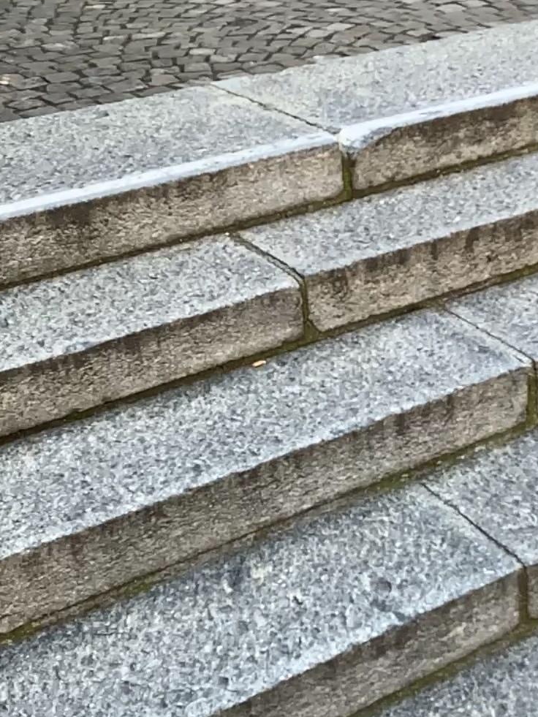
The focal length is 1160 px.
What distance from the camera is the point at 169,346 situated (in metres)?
2.21

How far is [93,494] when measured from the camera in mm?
1917

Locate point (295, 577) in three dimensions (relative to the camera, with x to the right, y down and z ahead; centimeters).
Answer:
(5, 36, 192)

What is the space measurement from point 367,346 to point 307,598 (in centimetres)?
62

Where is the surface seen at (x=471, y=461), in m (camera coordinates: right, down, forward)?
(0.38, 0.20, 2.17)

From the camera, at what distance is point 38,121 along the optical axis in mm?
2926

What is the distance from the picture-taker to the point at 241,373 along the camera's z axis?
7.36 feet

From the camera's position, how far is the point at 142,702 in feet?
5.56

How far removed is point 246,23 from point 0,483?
7.63 feet

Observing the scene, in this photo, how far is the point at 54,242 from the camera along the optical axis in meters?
2.36

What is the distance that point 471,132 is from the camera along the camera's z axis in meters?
2.81

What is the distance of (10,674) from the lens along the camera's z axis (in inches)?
69.5

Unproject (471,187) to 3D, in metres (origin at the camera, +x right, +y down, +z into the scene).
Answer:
(0.47, -0.40, 2.66)

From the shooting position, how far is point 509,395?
7.29 feet
